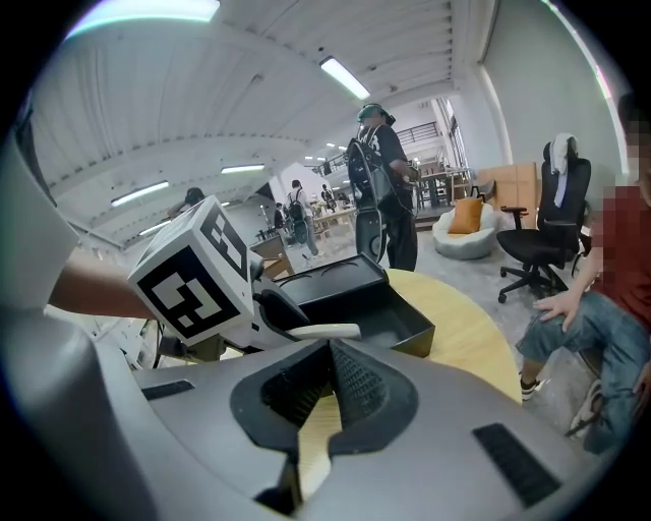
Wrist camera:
Operator: From this vantage point, how far off is point 211,170? Tell me briefly.
Robot: 289 cm, roughly.
Operator: Tell me how far it is between point 430,242 and point 230,244. Tell me briefly.
Robot: Just about 283 cm.
Operator: How far is point 267,323 away from point 376,342? Tell me briefly.
Robot: About 17 cm, straight-line.
Operator: Depth-wise, point 274,151 or point 430,242: which comes first? Answer in a sentence.
Robot: I'd say point 430,242.
Operator: Find the real distance, not the image one, between point 274,151 and point 274,137. Answer in a sentence.
Robot: The distance is about 58 cm.
